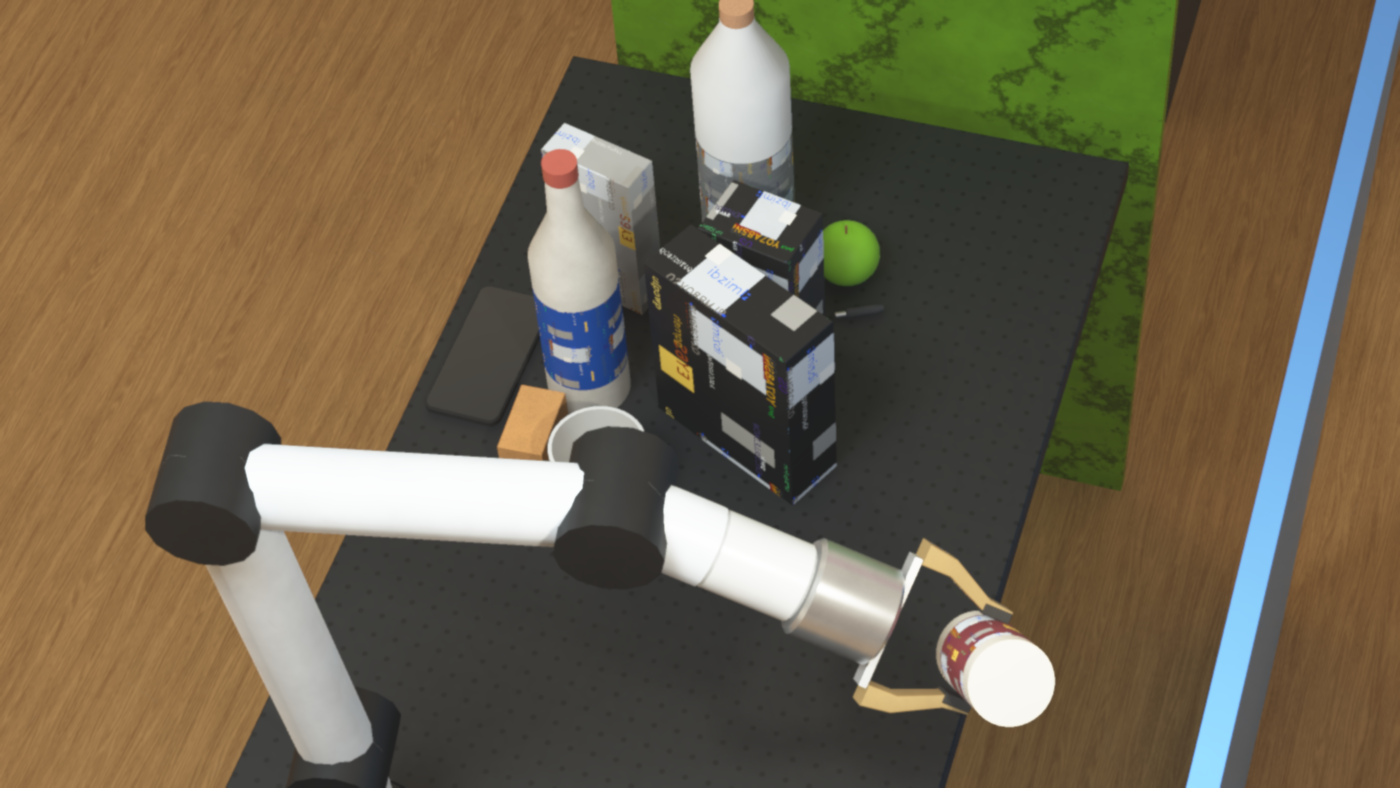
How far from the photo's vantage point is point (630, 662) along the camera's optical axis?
2.381 m

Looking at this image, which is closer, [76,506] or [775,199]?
[775,199]

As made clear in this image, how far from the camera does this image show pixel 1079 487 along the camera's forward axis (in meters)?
3.354

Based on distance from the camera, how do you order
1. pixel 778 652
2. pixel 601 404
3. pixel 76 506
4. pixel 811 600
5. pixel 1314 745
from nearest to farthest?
1. pixel 811 600
2. pixel 778 652
3. pixel 601 404
4. pixel 1314 745
5. pixel 76 506

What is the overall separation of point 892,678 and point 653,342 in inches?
14.50

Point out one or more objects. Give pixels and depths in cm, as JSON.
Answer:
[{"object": "bottle", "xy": [577, 294], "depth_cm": 241.0}, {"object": "plug", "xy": [860, 311], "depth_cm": 259.6}]

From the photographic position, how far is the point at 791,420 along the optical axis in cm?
237.9

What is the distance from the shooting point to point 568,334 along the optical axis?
8.048 feet

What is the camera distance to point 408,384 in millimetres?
3506

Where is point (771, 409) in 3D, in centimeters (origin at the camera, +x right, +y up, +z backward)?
(6.1, -1.3, -238.5)

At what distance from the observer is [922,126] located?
9.011 feet

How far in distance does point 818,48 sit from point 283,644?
1148 mm

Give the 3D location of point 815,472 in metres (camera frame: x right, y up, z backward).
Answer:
(0.102, -0.069, -2.471)

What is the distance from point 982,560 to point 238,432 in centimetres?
79.1

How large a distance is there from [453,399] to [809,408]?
359 millimetres

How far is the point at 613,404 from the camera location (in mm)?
2544

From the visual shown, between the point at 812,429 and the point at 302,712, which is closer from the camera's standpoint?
the point at 302,712

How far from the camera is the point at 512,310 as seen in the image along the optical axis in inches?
103.08
